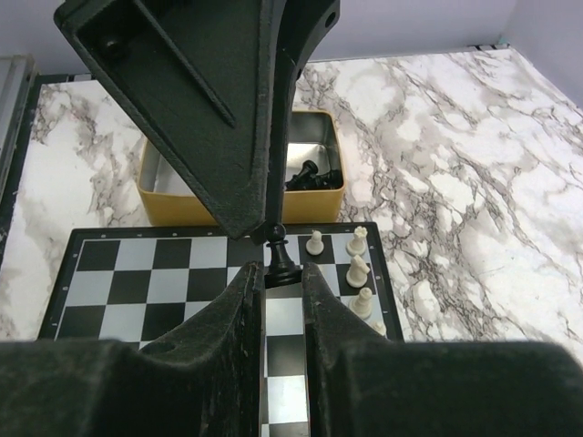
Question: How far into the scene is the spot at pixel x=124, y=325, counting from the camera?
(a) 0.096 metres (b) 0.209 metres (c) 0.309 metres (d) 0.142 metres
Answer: (c) 0.309 metres

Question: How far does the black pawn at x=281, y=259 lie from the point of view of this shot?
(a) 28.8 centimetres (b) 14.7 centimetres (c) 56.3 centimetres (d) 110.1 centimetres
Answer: (b) 14.7 centimetres

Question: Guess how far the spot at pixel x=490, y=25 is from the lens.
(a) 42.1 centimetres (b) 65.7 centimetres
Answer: (b) 65.7 centimetres

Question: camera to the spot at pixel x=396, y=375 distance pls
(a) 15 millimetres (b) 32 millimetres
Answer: (b) 32 millimetres

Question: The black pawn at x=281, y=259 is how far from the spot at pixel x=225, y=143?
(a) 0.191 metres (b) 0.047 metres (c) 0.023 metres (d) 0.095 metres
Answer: (b) 0.047 metres

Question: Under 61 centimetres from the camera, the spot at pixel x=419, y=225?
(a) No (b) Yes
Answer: (b) Yes

